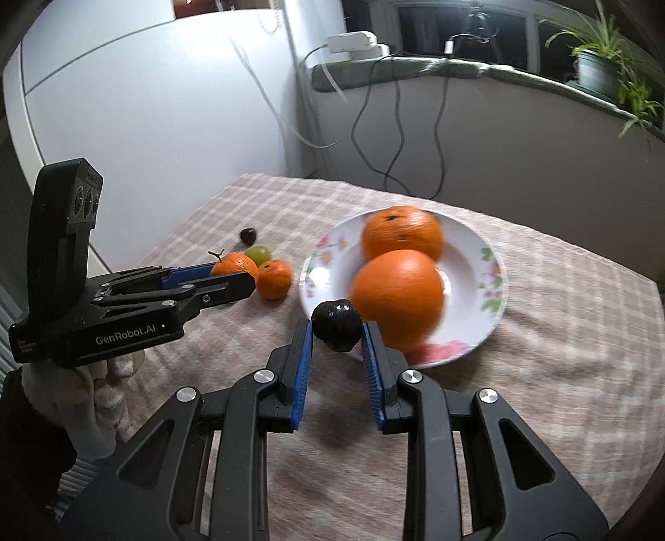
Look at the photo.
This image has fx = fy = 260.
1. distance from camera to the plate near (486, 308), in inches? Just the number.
6.8
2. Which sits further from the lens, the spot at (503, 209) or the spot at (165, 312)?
spot at (503, 209)
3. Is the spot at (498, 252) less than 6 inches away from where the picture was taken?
no
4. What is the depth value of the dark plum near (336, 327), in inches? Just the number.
4.6
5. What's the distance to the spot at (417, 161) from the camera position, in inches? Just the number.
22.0
